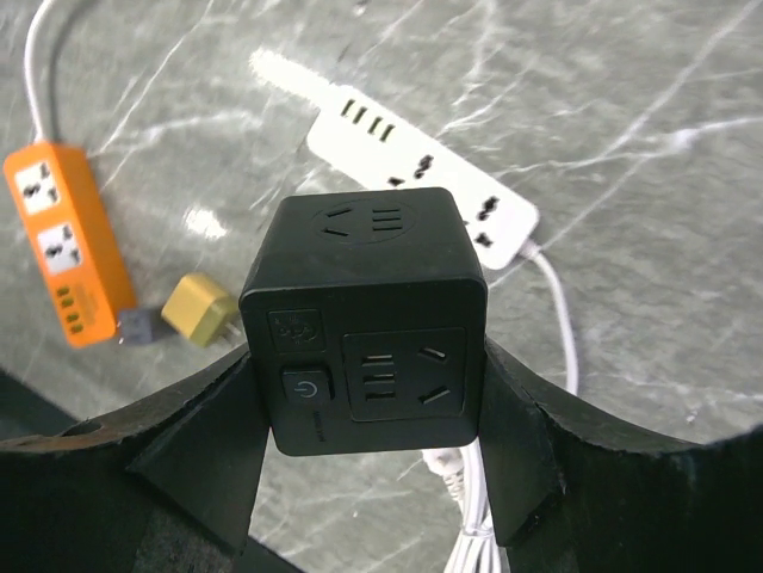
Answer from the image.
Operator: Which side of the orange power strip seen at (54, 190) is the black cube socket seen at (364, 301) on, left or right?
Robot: right
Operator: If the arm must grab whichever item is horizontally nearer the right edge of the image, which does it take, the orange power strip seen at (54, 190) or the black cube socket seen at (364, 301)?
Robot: the black cube socket
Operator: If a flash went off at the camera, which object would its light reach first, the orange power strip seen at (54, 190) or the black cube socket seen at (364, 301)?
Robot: the black cube socket
